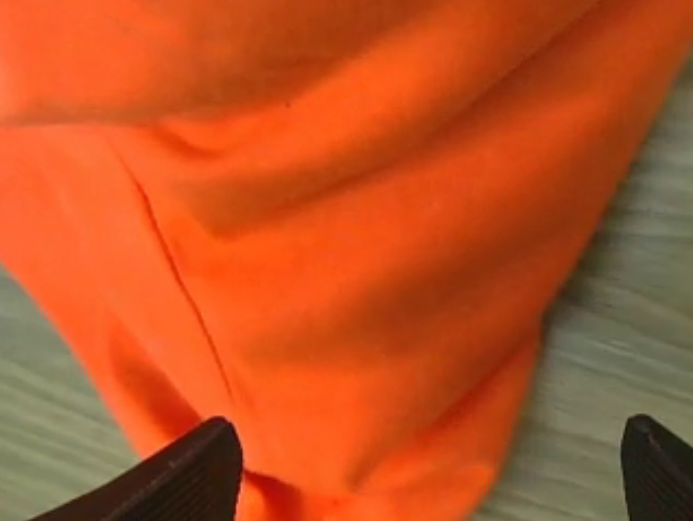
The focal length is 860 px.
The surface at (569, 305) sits 179 mm from the camera.
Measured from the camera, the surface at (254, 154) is 147 mm away.
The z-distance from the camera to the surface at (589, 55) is 129 mm.
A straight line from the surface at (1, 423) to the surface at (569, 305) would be 207 mm long.
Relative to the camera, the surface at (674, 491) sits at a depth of 111 mm.
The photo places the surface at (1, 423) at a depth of 300 mm.
